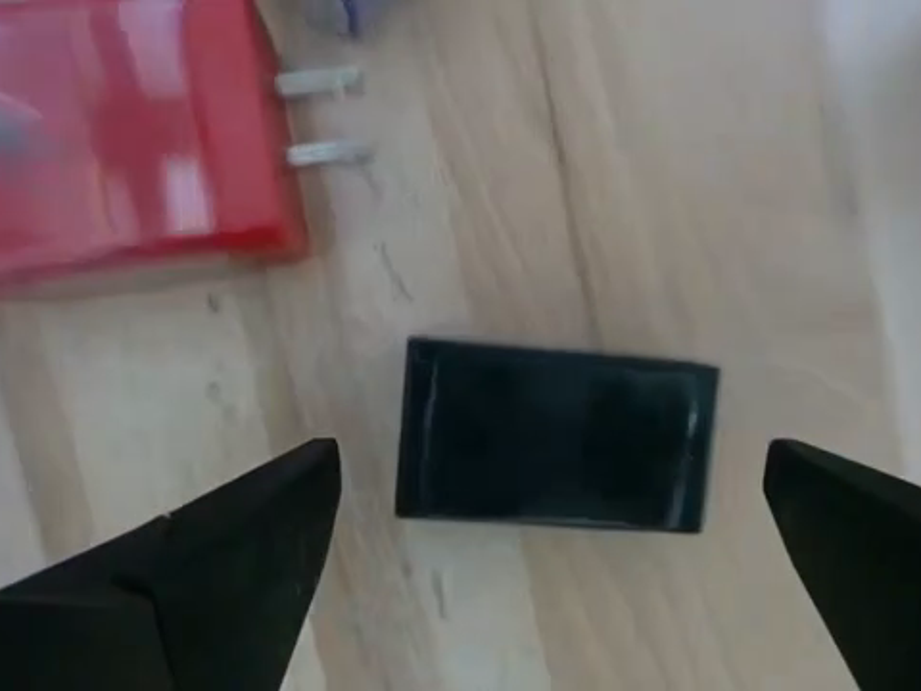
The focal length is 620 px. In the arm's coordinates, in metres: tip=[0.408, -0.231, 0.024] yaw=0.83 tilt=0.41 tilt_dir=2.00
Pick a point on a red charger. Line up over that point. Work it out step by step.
Red charger: pixel (91, 123)
Going straight down, the gripper lands at: (527, 446)
Error right in the image ≈ -0.077 m
Error up in the image ≈ 0.057 m
Image right, in the arm's axes = (cos(yaw), sin(yaw)) = (cos(0.83), sin(0.83)) = (0.675, 0.738)
Image up, in the arm's axes = (-sin(yaw), cos(yaw)) = (-0.738, 0.675)
Move = error right × image right + error up × image up = -0.077 × (0.675, 0.738) + 0.057 × (-0.738, 0.675) = (-0.094, -0.018) m
New position = tip + move = (0.408, -0.231) + (-0.094, -0.018) = (0.314, -0.249) m
Length of the move = √((-0.094)² + (-0.018)²) = 0.096 m
Lined up to begin with (within 0.02 m)? 0.096 ≥ 0.02, so no
